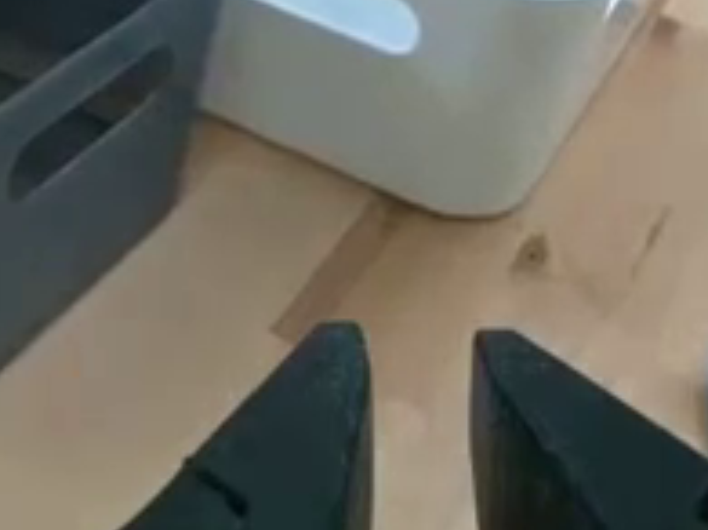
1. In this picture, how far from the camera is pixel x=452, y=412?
11.7 inches
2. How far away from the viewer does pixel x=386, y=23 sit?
13.1 inches
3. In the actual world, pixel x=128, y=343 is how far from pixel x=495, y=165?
4.5 inches
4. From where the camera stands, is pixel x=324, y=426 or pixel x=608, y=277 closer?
Pixel x=324, y=426
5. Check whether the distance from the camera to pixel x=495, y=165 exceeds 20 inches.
No
